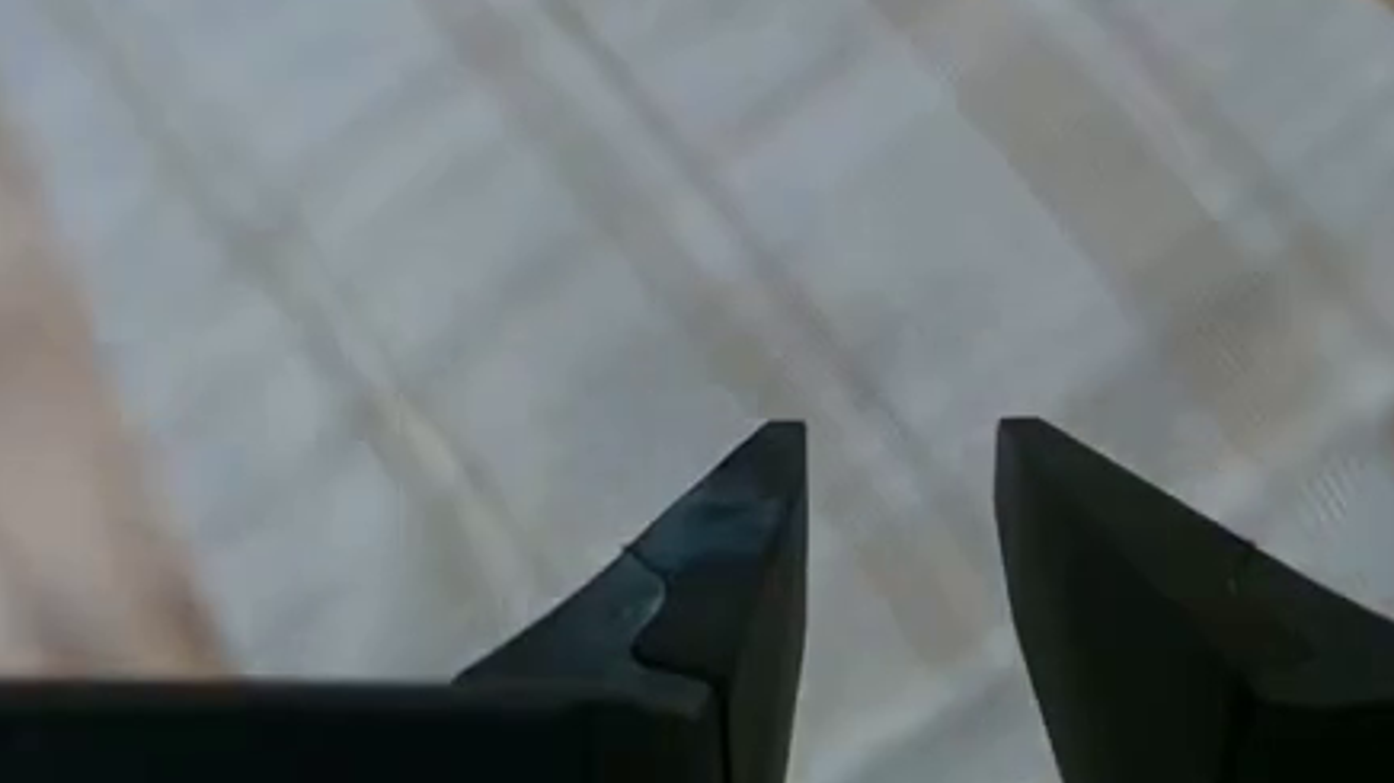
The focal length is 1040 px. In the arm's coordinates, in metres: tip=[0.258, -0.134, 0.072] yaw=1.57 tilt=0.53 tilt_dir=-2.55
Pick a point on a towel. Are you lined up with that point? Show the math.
Towel: at (634, 91)
Going straight down, the gripper lands at: (1008, 439)
Offset right in the image ~ -0.075 m
Offset up in the image ~ 0.070 m
Image right, in the arm's axes = (cos(yaw), sin(yaw)) = (cos(1.57), sin(1.57)) = (0.001, 1.000)
Image up, in the arm's axes = (-sin(yaw), cos(yaw)) = (-1.000, 0.001)
Move = offset right * image right + offset up * image up = -0.075 * (0.001, 1.000) + 0.070 * (-1.000, 0.001) = (-0.070, -0.075) m
Target = tip + move = (0.258, -0.134) + (-0.070, -0.075) = (0.188, -0.209) m
Distance to move = sqrt((-0.070)**2 + (-0.075)**2) = 0.103 m
Lined up (within 0.02 m)? 0.103 >= 0.02, so no
